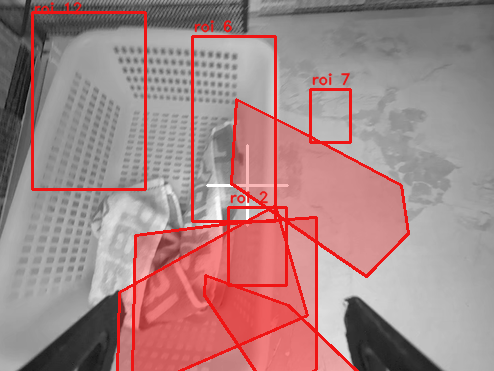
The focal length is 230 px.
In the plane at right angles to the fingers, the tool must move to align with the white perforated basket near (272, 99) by 0.05 m to the right and 0.05 m up.
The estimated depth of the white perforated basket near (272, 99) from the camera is 0.26 m.
